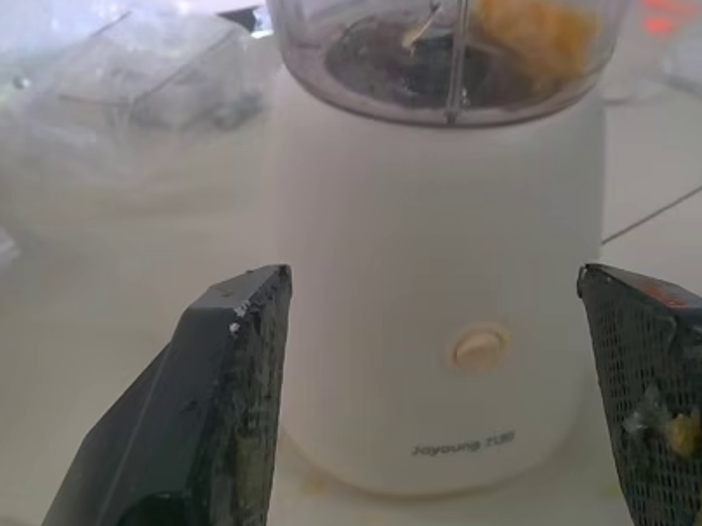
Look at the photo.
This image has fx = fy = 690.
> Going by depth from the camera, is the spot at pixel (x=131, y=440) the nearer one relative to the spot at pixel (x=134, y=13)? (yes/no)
Yes
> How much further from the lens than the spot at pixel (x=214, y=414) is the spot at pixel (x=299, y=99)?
14.0 centimeters
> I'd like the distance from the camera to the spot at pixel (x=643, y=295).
8.3 centimeters
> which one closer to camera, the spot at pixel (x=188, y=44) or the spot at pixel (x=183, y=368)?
The spot at pixel (x=183, y=368)
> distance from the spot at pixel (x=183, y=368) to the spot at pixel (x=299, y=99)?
14.7 centimeters
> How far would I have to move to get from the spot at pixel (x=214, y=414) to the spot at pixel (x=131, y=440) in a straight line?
0.8 centimeters
